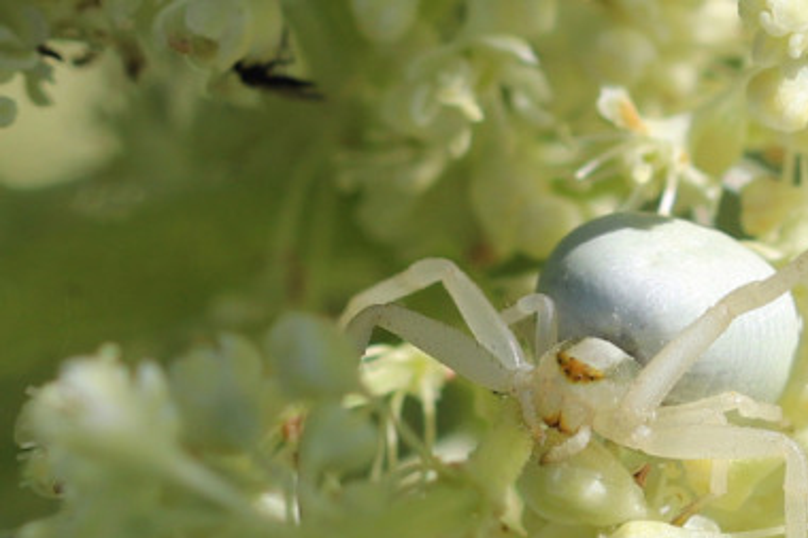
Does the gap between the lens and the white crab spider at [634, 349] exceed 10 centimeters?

Nope

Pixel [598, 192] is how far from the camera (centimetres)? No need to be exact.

7

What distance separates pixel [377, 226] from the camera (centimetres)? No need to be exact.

7

